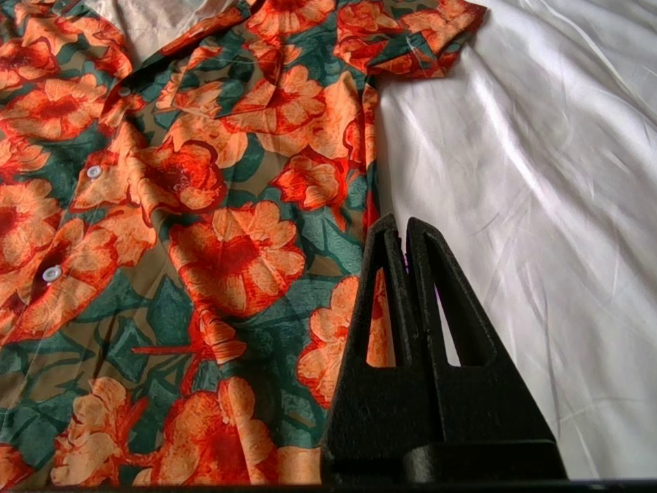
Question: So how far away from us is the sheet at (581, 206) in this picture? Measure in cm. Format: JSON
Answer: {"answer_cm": 31.4}

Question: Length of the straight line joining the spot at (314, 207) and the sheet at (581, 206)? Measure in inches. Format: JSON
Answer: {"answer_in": 8.0}

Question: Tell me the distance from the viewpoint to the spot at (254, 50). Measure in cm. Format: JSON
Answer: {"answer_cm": 47.2}

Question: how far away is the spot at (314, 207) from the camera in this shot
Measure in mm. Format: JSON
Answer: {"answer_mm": 347}

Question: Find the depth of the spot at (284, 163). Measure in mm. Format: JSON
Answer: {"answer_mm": 376}

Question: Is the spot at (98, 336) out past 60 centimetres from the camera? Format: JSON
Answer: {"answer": false}

